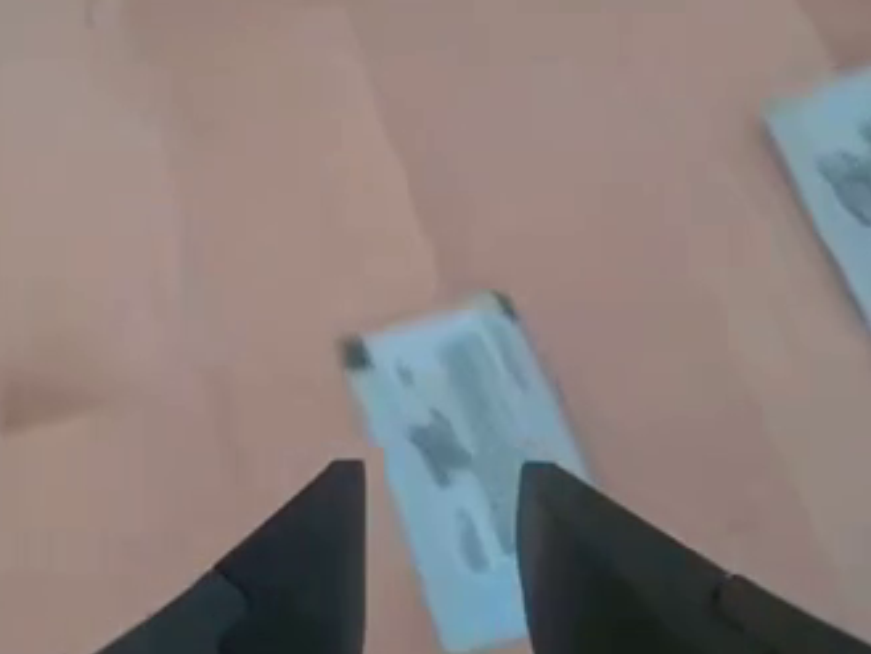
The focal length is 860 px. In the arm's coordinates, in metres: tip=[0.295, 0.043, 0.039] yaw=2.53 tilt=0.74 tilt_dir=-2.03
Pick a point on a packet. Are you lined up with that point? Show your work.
Packet: pixel (448, 438)
Going straight down, the gripper lands at: (458, 570)
Error right in the image: about -0.001 m
Error up in the image: about 0.025 m
Image right, in the arm's axes = (cos(yaw), sin(yaw)) = (cos(2.53), sin(2.53)) = (-0.819, 0.574)
Image up, in the arm's axes = (-sin(yaw), cos(yaw)) = (-0.574, -0.819)
Move = error right * image right + error up * image up = -0.001 * (-0.819, 0.574) + 0.025 * (-0.574, -0.819) = (-0.014, -0.021) m
Goal = tip + move = (0.295, 0.043) + (-0.014, -0.021) = (0.281, 0.022) m
Length of the move = sqrt((-0.014)^2 + (-0.021)^2) = 0.025 m
Lined up (within 0.02 m)? 0.025 >= 0.02, so no
